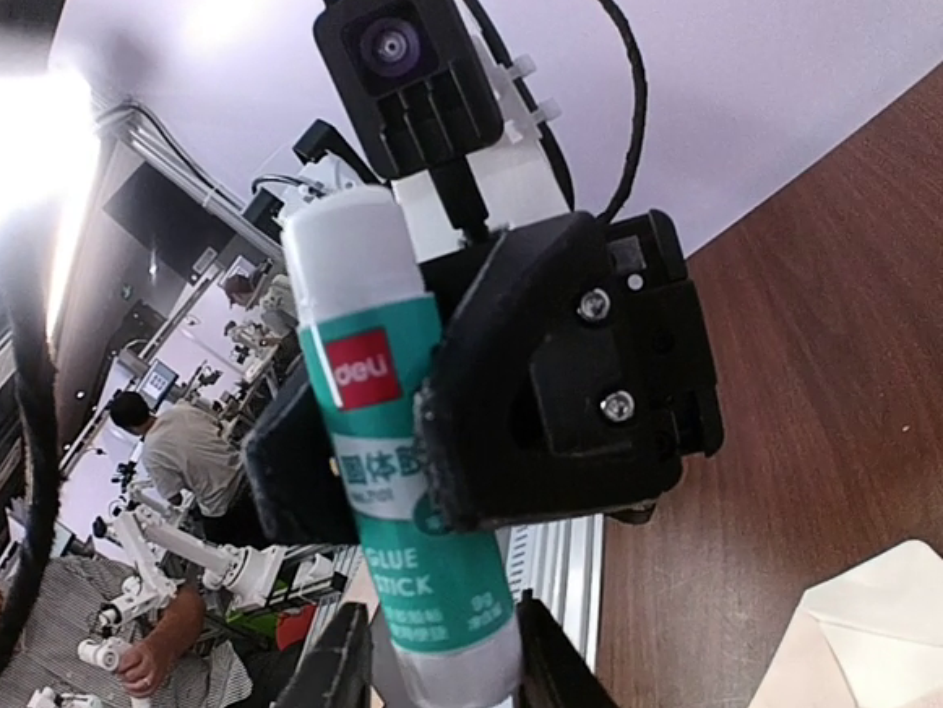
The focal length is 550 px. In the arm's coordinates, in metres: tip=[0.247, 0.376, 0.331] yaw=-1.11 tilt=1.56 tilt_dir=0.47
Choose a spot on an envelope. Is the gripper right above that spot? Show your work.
Envelope: pixel (857, 660)
Where the gripper would land: below the image
Gap right in the image ~ 0.034 m
Gap up in the image ~ 0.057 m
Image right, in the arm's axes = (cos(yaw), sin(yaw)) = (cos(-1.11), sin(-1.11)) = (0.445, -0.896)
Image up, in the arm's axes = (-sin(yaw), cos(yaw)) = (0.896, 0.445)
Move = gap right * image right + gap up * image up = 0.034 * (0.445, -0.896) + 0.057 * (0.896, 0.445) = (0.066, -0.005) m
Target = tip + move = (0.247, 0.376) + (0.066, -0.005) = (0.313, 0.371) m
Length of the move = sqrt(0.066**2 + (-0.005)**2) = 0.066 m
Lined up (within 0.02 m)? 0.066 >= 0.02, so no
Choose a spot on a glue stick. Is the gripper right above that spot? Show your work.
Glue stick: pixel (370, 327)
Where the gripper would land: below the image
Gap right in the image ~ 0.041 m
Gap up in the image ~ -0.003 m
Image right, in the arm's axes = (cos(yaw), sin(yaw)) = (cos(-1.11), sin(-1.11)) = (0.445, -0.896)
Image up, in the arm's axes = (-sin(yaw), cos(yaw)) = (0.896, 0.445)
Move = gap right * image right + gap up * image up = 0.041 * (0.445, -0.896) + (-0.003) * (0.896, 0.445) = (0.016, -0.038) m
Target = tip + move = (0.247, 0.376) + (0.016, -0.038) = (0.263, 0.338) m
Length of the move = sqrt(0.016**2 + (-0.038)**2) = 0.041 m
Lined up (within 0.02 m)? 0.041 >= 0.02, so no
